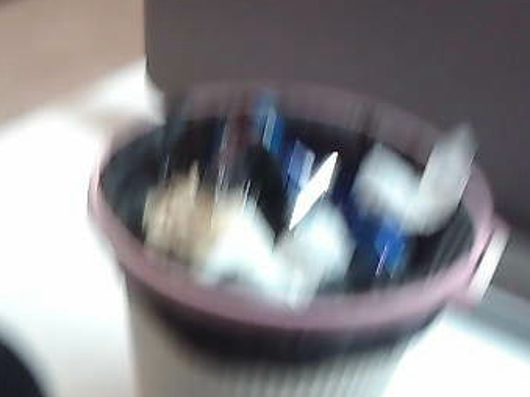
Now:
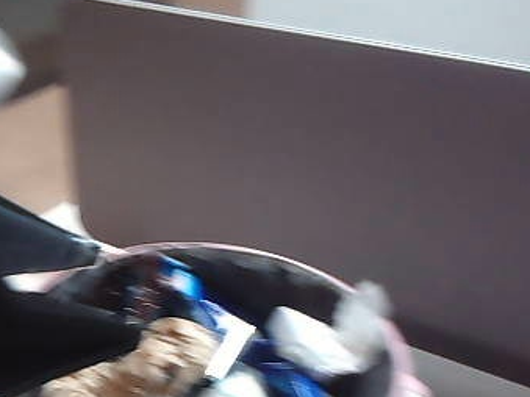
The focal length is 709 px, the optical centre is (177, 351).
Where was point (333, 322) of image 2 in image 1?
[417, 174]
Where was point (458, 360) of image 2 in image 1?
[529, 239]
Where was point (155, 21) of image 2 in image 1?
out of view
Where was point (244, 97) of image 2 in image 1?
out of view
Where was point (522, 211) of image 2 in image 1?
out of view
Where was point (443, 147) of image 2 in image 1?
out of view
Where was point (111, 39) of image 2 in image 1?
out of view
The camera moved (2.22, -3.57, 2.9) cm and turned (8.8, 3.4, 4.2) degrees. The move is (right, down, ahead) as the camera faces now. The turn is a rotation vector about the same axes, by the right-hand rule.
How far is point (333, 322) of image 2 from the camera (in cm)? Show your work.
In image 1: (417, 174)
Lens distortion: small
Corrected for the turn = (417, 174) rotated by (-8.8, -3.4, -4.2) degrees = (356, 274)
Disparity in y = 274 - 322 = -48 px
Pixels from centre = 274 - 351 = -77 px
Depth = (focal length · move down - pixels from centre · move ahead) / disparity = (709 · (-3.57) - (-77) · 2.9) / (-48) = (-2531.13 - (-223.3)) / (-48) = -2307.83 / (-48) = 48.1 cm
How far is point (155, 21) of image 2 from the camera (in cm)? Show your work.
In image 1: out of view, so can't triangulate
Estimated depth ≈ 78.1 cm
